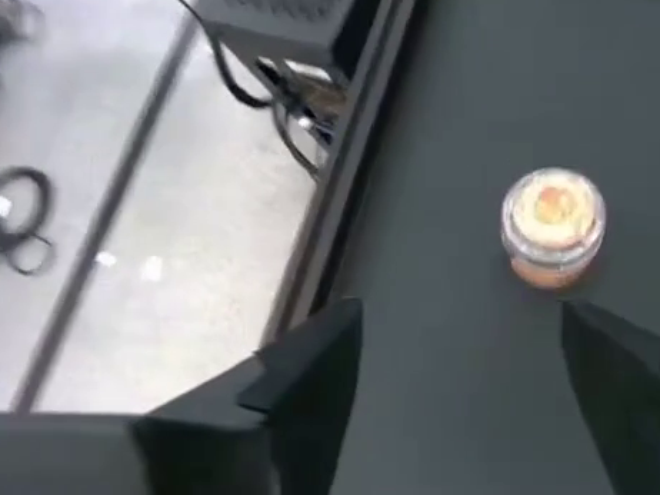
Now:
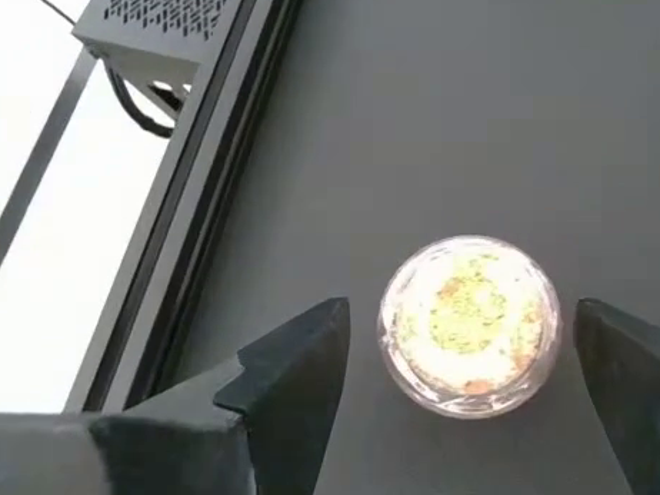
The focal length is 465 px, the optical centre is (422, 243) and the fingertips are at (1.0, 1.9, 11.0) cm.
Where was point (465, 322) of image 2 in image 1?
[552, 210]
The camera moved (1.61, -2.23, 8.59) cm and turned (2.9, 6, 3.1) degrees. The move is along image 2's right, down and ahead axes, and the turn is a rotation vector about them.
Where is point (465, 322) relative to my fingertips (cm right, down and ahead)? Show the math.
Same point in image 1: (552, 210)
Lens distortion: small
Without the rotation = (552, 210) rotated by (-2.9, -6, -3.1) degrees = (499, 229)
Shift in y = 229 - 322 = -93 px
Pixels from centre = 229 - 243 = -14 px
Depth = (focal length * move down - pixels from centre * move ahead) / shift = (465 * (-2.23) - (-14) * 8.59) / (-93) = (-1036.95 - (-120.26)) / (-93) = -916.69 / (-93) = 9.9 cm
Right of the camera = (x - centre x) * depth / focal length = (465 - 422) * 9.9 / 465 = 0.9 cm
Down from the camera = (y - centre y) * depth / focal length = (322 - 243) * 9.9 / 465 = 1.7 cm
Offset = (right, down, depth) - fingertips = (0.9, 1.7, 9.9) - (1.0, 1.9, 11.0) = (-0.1, -0.2, -1.1) cm
Would closing now pinch that exact spot? yes
